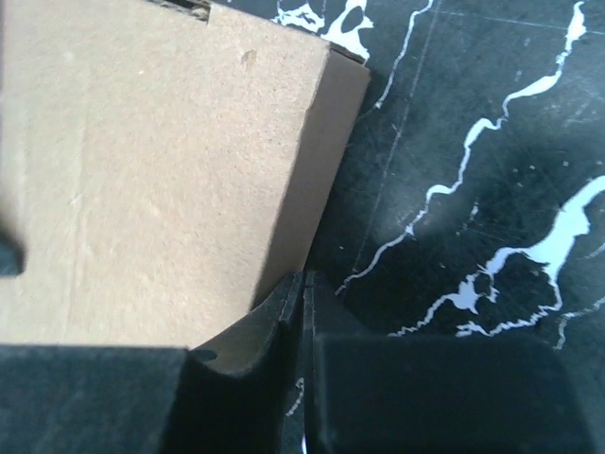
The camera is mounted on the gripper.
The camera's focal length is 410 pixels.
**distance camera the spot at pixel (x=557, y=64)
Measure in metres. Round it.**
About 0.11m

**the camera and the spot at pixel (x=444, y=305) less than 0.1m apart? True or false?**
False

**Determine whether the spot at pixel (x=211, y=84) or the spot at pixel (x=51, y=225) is closer to the camera.**
The spot at pixel (x=211, y=84)

**Tell me the distance between the spot at pixel (x=444, y=305) and the spot at pixel (x=509, y=239). Measure in metres. Round it.**
About 0.03m

**Please tell me the depth of the spot at pixel (x=509, y=239) as seen from the camera. Measure in metres. Round it.**
About 0.12m

